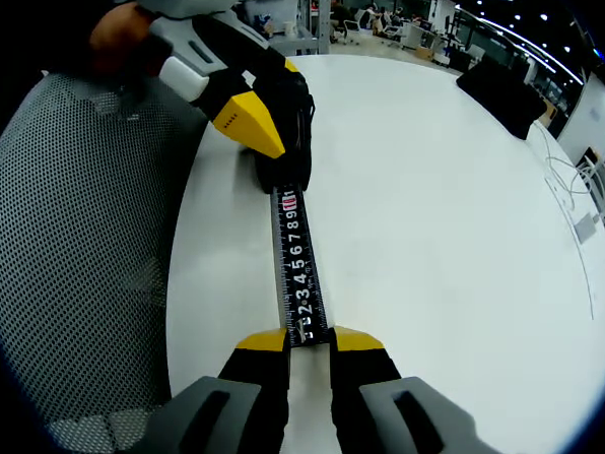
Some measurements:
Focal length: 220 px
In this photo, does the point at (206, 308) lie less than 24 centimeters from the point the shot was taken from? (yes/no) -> yes
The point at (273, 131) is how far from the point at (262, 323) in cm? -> 11.8 centimeters
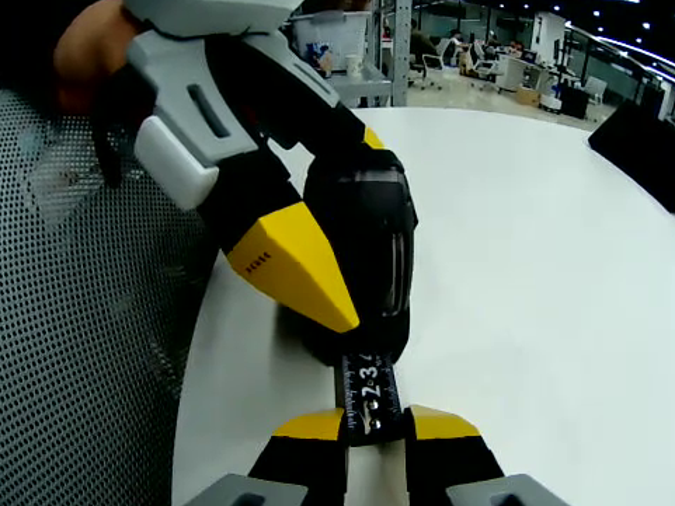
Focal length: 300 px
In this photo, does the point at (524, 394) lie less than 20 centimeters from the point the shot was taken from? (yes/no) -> yes
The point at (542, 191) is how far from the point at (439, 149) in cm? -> 12.9 centimeters
